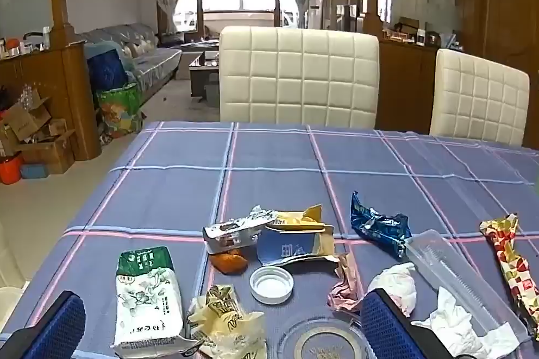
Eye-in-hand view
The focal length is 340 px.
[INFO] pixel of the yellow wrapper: column 229, row 328
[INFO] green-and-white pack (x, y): column 148, row 306
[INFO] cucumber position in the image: Not in frame.
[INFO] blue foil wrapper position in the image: column 378, row 225
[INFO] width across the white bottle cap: 40 mm.
